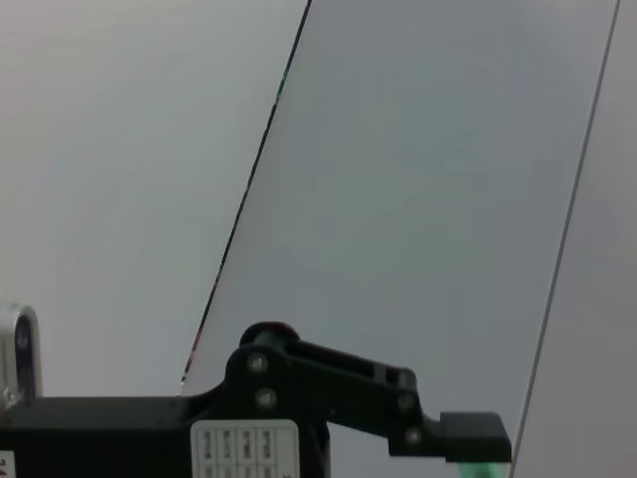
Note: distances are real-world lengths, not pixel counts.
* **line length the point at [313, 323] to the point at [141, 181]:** 23.4 cm
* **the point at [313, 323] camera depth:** 77.7 cm
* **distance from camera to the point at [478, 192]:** 70.3 cm
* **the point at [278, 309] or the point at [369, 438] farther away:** the point at [278, 309]
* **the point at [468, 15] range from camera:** 79.4 cm
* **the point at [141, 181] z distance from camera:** 83.9 cm
